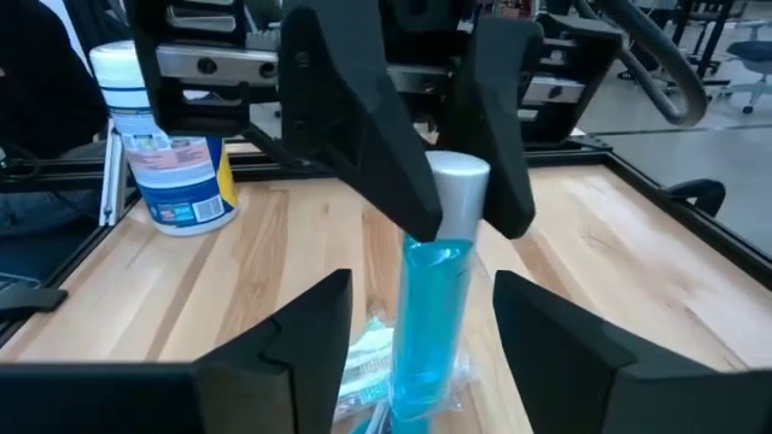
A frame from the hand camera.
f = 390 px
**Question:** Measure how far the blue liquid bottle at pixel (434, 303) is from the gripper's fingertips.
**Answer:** Roughly 0.4 in

